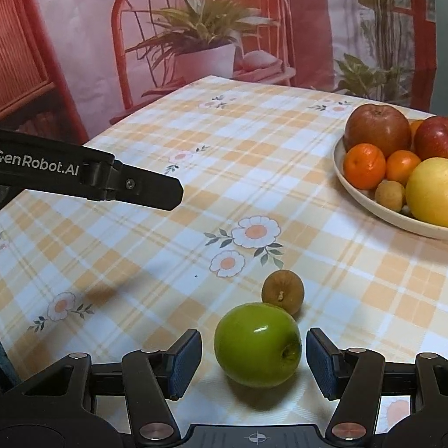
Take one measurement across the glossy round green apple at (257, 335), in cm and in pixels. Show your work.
True size ≈ 3.8 cm
Edges: (257, 302), (257, 388)
Size in the image = 388 − 302 = 86 px
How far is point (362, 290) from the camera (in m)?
0.21
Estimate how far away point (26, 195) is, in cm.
40.1
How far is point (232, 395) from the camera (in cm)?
17.6
